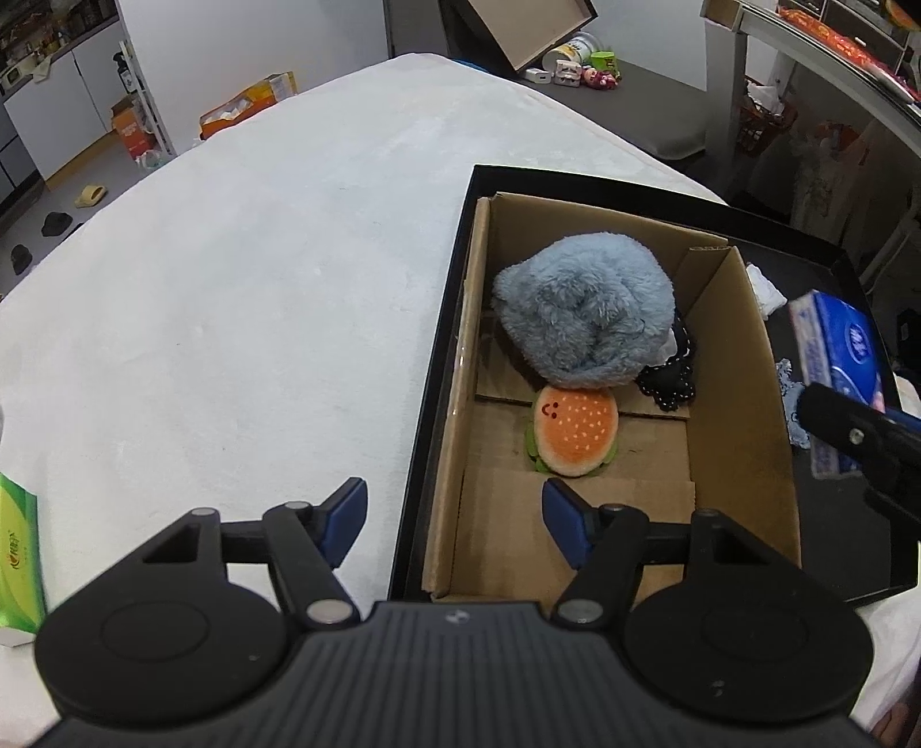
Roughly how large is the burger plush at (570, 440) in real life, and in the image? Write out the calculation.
Actual span: about 4.5 cm
Opposite edges: (568, 476), (574, 390)
Span in pixels = sqrt((574 - 568)^2 + (476 - 390)^2) = 86 px
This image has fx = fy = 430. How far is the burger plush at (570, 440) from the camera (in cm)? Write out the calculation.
Depth = focal length * actual span / span in pixels = 430 * 4.5 / 86 = 22.5 cm
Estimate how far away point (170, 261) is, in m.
0.340
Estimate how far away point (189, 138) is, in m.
1.030
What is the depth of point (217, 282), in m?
0.319
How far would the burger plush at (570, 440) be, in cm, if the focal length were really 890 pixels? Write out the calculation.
Depth = focal length * actual span / span in pixels = 890 * 4.5 / 86 = 46.6 cm
